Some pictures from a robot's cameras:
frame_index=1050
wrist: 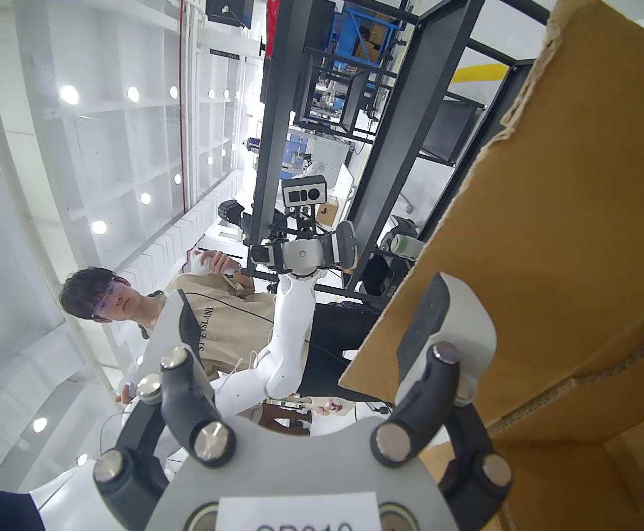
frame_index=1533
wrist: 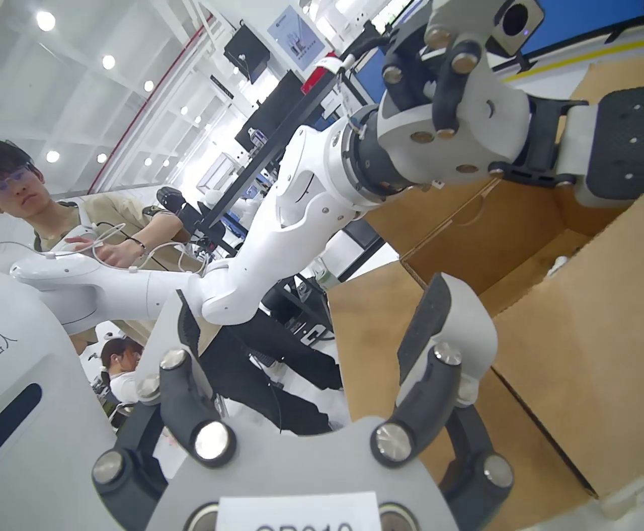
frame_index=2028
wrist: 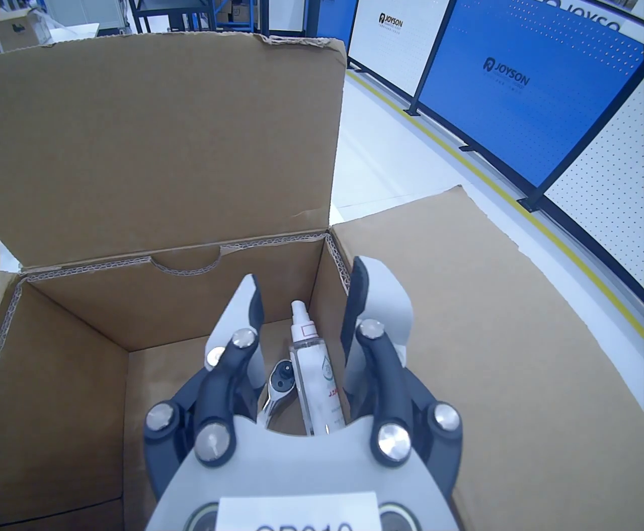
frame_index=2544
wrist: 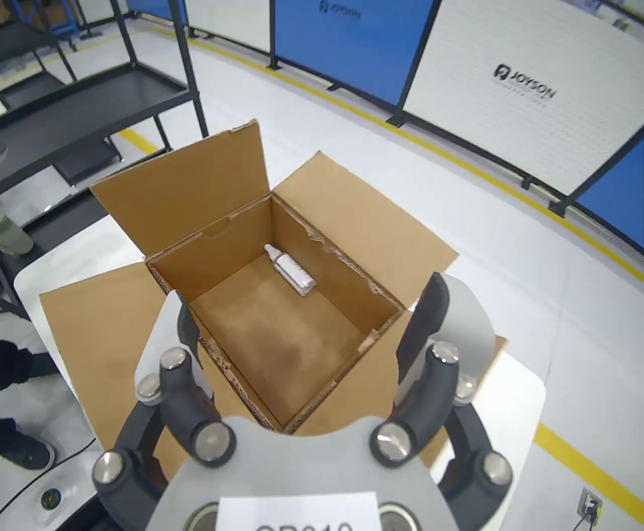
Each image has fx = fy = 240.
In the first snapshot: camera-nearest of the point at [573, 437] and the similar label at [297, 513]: the similar label at [297, 513]
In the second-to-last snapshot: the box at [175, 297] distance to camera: 0.216 metres
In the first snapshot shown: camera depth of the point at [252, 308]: 0.877 metres
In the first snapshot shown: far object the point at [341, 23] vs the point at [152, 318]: the point at [341, 23]
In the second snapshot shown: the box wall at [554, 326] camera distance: 0.167 metres
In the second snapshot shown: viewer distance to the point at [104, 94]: 3.490 metres
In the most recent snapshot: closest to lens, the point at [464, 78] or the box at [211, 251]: the box at [211, 251]
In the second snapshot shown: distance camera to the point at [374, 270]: 0.369 metres
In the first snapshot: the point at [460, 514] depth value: 0.056 metres
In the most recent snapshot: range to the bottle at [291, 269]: 0.483 metres
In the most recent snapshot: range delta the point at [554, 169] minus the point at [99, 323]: 1.437 metres
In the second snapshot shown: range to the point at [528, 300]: 0.189 metres
